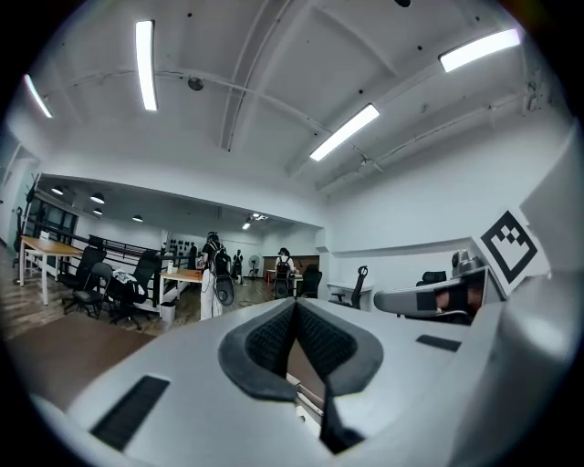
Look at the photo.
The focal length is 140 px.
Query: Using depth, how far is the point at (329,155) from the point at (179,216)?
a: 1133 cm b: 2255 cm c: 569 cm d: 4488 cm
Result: c: 569 cm
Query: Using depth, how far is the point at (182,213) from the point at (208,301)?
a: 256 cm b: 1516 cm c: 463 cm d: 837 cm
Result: c: 463 cm
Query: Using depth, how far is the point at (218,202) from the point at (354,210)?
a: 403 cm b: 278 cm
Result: b: 278 cm
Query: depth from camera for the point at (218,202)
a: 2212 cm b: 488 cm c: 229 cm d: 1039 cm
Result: c: 229 cm
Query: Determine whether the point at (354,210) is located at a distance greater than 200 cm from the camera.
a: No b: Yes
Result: b: Yes
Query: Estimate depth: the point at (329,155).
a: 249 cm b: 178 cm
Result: a: 249 cm
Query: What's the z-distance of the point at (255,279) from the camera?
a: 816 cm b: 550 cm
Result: b: 550 cm
